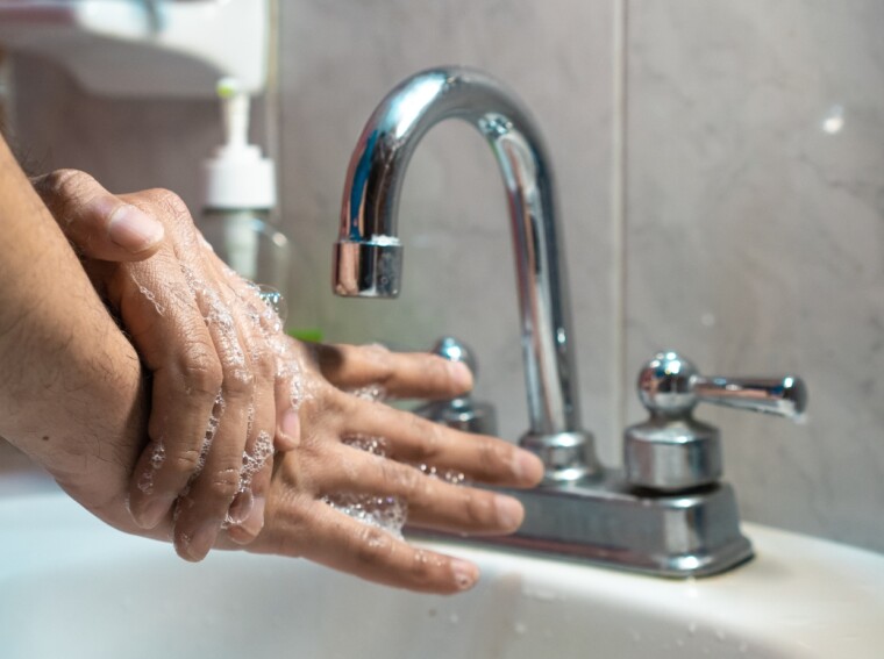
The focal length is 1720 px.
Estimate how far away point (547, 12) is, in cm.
68.9
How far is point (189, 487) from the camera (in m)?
0.531
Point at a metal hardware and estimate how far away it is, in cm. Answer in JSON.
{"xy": [575, 484], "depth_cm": 62.2}
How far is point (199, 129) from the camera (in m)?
0.799
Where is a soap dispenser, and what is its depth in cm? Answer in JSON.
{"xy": [243, 199], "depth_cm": 73.2}
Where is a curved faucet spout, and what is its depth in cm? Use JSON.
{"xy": [529, 238], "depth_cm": 62.5}
